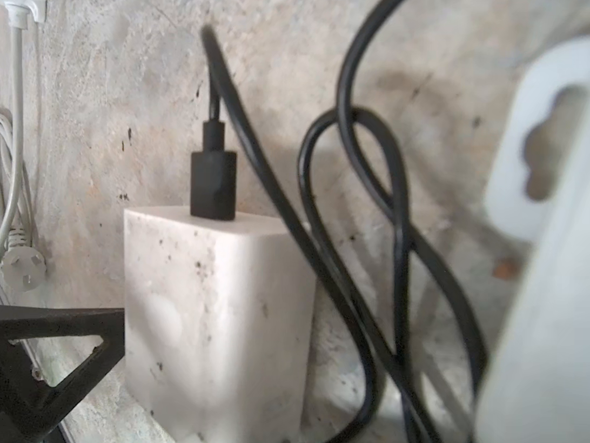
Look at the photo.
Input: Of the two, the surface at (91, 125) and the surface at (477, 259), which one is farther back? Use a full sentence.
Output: Of the surface at (91, 125) and the surface at (477, 259), the more distant from the viewpoint is the surface at (91, 125).
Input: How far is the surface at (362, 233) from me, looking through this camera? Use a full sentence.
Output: The image puts the surface at (362, 233) at a depth of 9 cm.
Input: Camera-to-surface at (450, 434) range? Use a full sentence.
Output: Looking through the camera, the surface at (450, 434) is about 8 cm away.
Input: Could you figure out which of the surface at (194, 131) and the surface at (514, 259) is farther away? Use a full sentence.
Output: When the surface at (194, 131) and the surface at (514, 259) are compared by camera distance, the farther is the surface at (194, 131).
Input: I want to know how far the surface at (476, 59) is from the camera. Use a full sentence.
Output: From the lens, the surface at (476, 59) is about 8 cm away.
